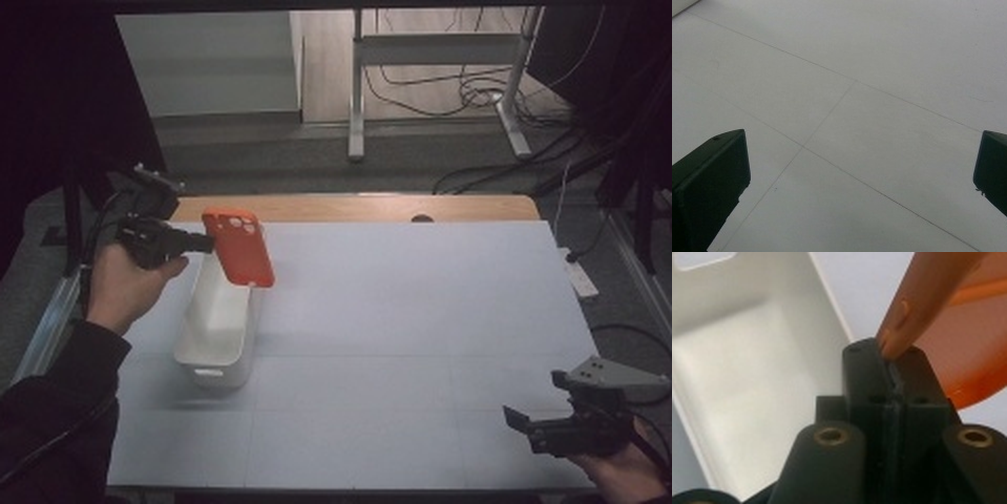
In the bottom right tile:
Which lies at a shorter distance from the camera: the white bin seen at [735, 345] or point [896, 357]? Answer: Point [896, 357] sits closer.
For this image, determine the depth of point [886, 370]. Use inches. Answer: That's 4.2 inches.
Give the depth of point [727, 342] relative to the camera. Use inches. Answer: Depth: 12.0 inches.
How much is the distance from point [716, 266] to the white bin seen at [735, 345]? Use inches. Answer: I'd say 2.3 inches.
